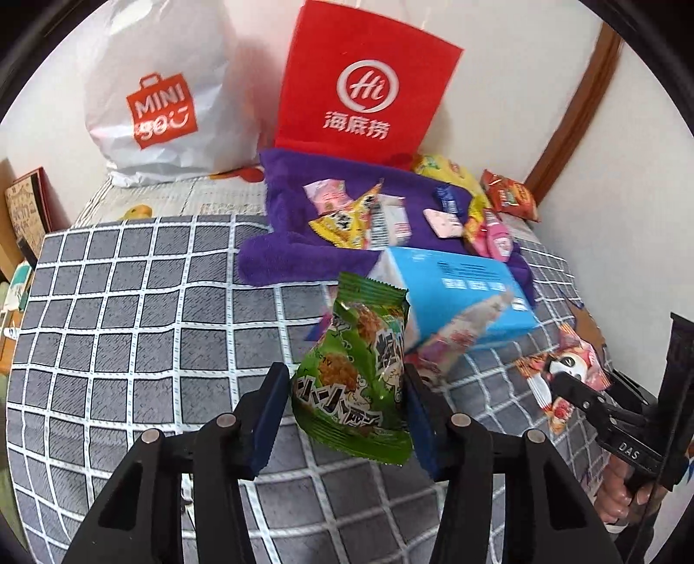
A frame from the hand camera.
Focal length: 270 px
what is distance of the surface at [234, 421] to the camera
7.3 cm
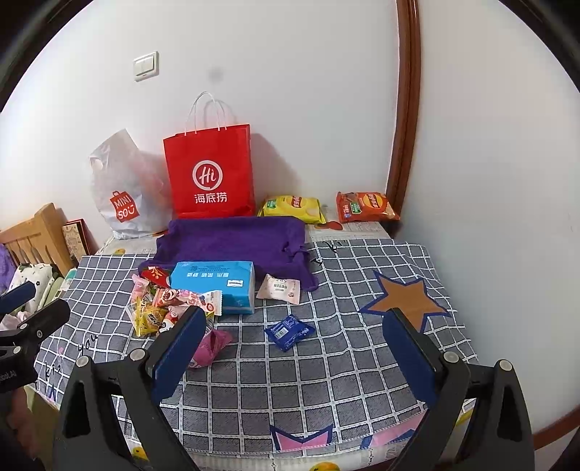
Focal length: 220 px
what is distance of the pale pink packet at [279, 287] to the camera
40.7 cm
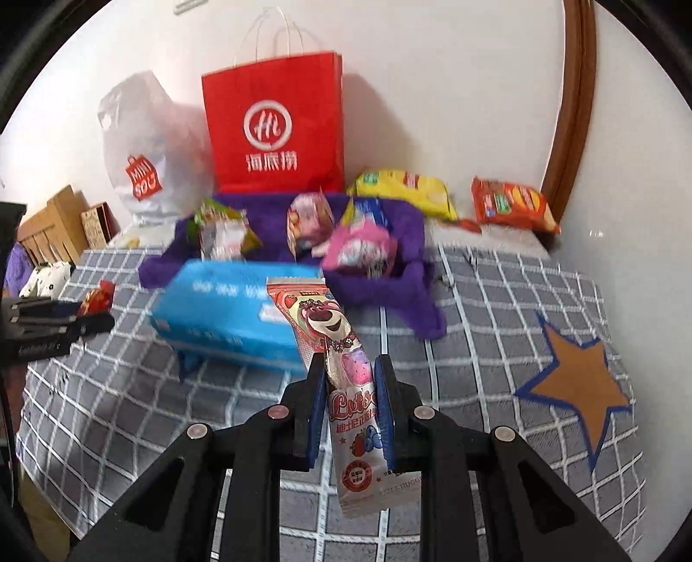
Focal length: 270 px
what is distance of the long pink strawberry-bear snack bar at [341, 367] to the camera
11.1 cm
